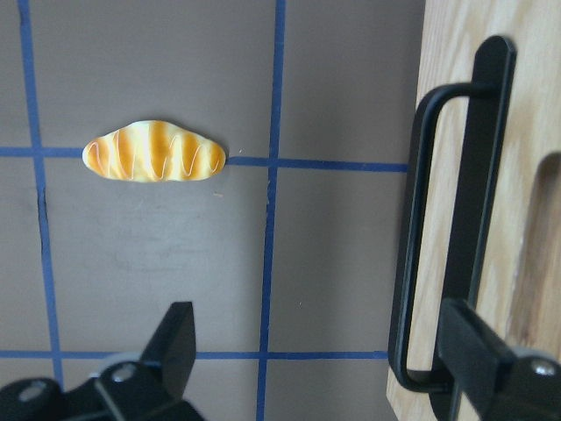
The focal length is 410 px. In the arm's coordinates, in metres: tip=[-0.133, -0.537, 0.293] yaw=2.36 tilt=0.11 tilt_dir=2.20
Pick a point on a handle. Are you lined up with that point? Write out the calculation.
Handle: at (456, 219)
Spot straight below the gripper: (275, 185)
Gap right in the picture ≈ 0.093 m
Gap up in the picture ≈ 0.014 m, ignoring height (the point only appears below the landing spot because of the viewpoint)
Picture right, in the arm's axes = (cos(yaw), sin(yaw)) = (cos(2.36), sin(2.36)) = (-0.710, 0.704)
Picture up, in the arm's axes = (-sin(yaw), cos(yaw)) = (-0.704, -0.710)
Move = gap right × picture right + gap up × picture up = 0.093 × (-0.710, 0.704) + 0.014 × (-0.704, -0.710) = (-0.076, 0.056) m
Target = tip + move = (-0.133, -0.537) + (-0.076, 0.056) = (-0.209, -0.481) m
Distance to move = √((-0.076)² + 0.056²) = 0.094 m
Lined up (within 0.02 m)? 0.094 ≥ 0.02, so no
